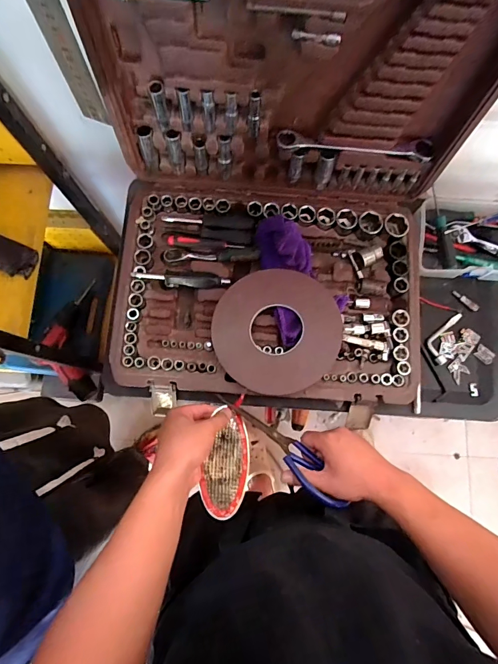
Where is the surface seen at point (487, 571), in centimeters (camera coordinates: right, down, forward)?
(24.3, 24.4, 38.4)

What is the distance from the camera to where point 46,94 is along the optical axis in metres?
0.549

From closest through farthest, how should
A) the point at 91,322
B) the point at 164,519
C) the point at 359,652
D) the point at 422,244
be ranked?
1. the point at 359,652
2. the point at 164,519
3. the point at 422,244
4. the point at 91,322

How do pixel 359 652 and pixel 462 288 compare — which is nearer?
pixel 359 652

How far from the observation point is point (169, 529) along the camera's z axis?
0.404 m

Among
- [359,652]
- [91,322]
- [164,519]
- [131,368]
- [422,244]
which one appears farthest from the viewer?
[91,322]

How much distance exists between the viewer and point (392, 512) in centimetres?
44.4

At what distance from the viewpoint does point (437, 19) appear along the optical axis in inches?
14.61

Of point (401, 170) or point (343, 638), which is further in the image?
point (401, 170)

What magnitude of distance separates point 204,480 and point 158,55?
1.683ft

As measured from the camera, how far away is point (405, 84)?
0.440 meters

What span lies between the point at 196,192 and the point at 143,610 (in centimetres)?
55.5

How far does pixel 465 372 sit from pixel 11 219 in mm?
806

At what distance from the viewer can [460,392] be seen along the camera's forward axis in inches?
24.49

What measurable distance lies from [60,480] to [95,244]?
57.1 centimetres

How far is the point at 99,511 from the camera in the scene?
2.174 ft

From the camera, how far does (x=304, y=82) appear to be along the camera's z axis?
48.0 cm

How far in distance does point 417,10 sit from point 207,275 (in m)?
0.390

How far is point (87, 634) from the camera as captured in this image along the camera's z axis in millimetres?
318

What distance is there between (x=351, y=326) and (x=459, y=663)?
0.391 meters

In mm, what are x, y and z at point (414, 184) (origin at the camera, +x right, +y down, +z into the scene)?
(259, -230, 589)

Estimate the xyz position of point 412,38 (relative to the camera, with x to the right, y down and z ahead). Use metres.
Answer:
(0.169, -0.303, 0.389)

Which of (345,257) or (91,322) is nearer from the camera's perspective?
(345,257)
